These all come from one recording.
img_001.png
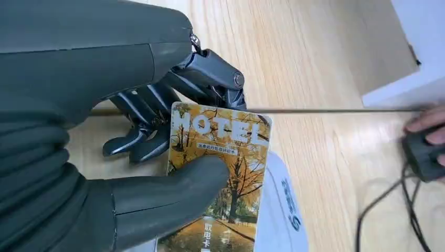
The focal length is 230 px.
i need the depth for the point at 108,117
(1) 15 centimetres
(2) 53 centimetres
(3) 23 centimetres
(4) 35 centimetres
(1)
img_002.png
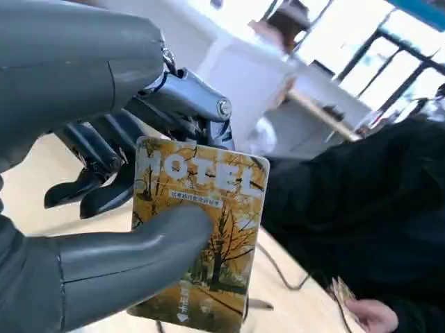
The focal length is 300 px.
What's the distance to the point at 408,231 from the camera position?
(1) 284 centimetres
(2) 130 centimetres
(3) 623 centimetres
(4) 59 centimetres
(4)
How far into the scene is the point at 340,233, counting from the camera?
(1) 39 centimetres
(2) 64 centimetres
(2)
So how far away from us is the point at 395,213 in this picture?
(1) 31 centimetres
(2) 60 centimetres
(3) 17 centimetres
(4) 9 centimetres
(2)
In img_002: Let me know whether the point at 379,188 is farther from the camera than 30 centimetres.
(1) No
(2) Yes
(2)
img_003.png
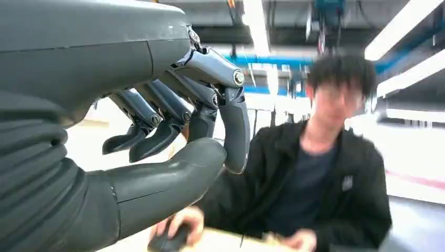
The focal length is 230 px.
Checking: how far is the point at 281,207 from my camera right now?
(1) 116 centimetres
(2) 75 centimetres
(2)
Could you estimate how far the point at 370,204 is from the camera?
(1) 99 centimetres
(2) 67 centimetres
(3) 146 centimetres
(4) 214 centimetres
(2)
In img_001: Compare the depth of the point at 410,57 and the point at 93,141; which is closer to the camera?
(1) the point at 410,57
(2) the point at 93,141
(2)
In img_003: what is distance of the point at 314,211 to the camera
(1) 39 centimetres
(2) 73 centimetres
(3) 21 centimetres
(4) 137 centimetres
(2)
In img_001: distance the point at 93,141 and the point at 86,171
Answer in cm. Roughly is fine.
2 centimetres
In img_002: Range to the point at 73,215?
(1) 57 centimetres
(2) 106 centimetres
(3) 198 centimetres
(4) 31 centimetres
(4)
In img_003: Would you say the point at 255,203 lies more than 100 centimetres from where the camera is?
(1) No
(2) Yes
(1)
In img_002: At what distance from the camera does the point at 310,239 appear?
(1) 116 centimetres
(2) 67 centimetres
(2)
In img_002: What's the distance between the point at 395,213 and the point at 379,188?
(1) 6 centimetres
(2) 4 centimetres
(1)
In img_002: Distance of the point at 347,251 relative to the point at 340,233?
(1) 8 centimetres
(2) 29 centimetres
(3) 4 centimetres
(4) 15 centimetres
(3)
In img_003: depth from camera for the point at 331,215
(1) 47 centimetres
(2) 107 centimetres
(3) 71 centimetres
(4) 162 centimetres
(3)
